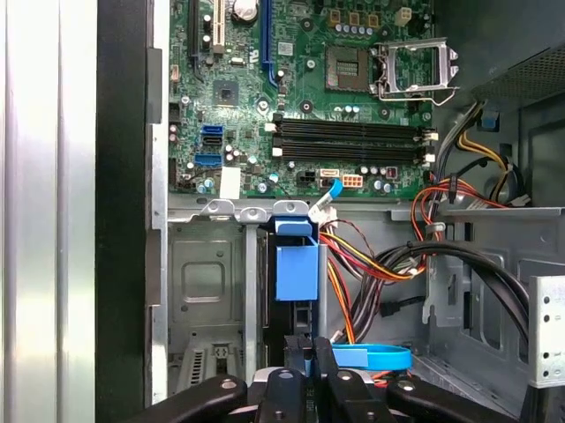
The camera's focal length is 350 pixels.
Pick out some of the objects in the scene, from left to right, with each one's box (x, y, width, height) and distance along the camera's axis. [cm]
green motherboard: [169, 0, 265, 199]; 31.4 cm
black RAM slot: [273, 115, 151, 28]; 31.2 cm
black RAM slot: [281, 140, 140, 25]; 30.9 cm
blue flat cable: [308, 179, 35, 43]; 27.2 cm
blue flat cable: [332, 344, 79, 27]; 15.6 cm
black cable bundle: [352, 241, 198, 182]; 23.2 cm
metal CPU socket bracket: [370, 38, 89, 69]; 32.7 cm

